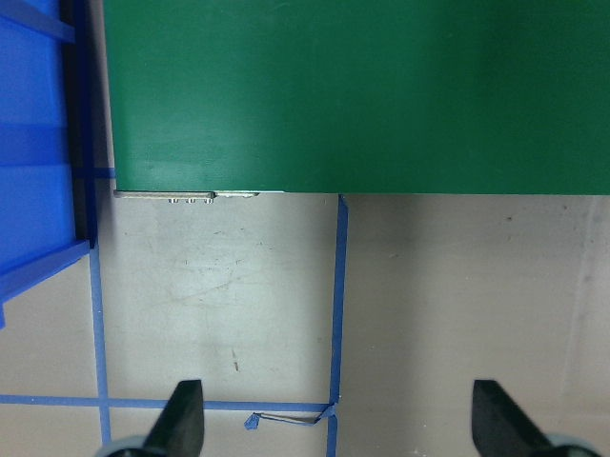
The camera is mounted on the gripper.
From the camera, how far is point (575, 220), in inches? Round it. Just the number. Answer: 17
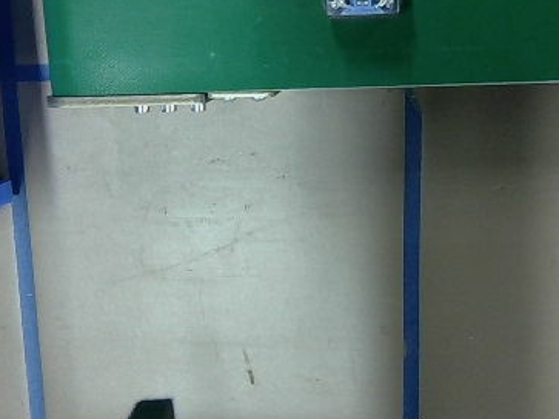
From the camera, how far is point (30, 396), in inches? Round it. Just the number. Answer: 19
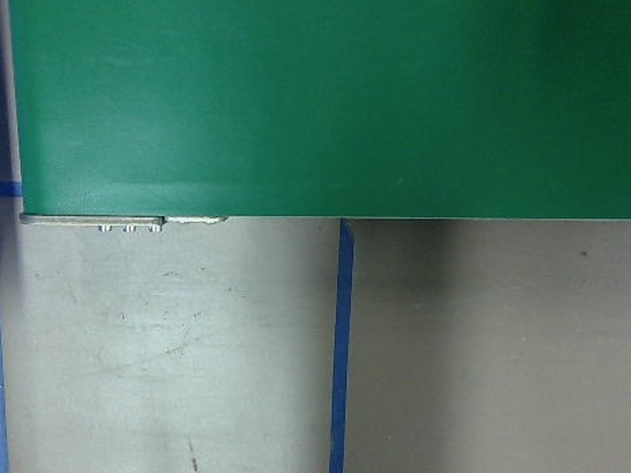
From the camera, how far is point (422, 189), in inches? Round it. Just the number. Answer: 14
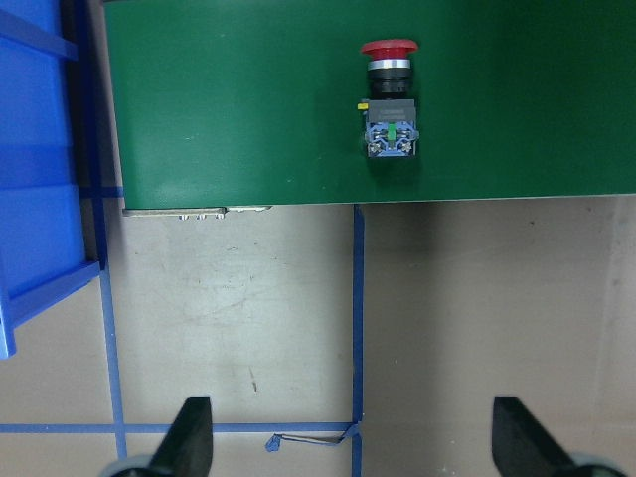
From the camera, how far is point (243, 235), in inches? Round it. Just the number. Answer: 17
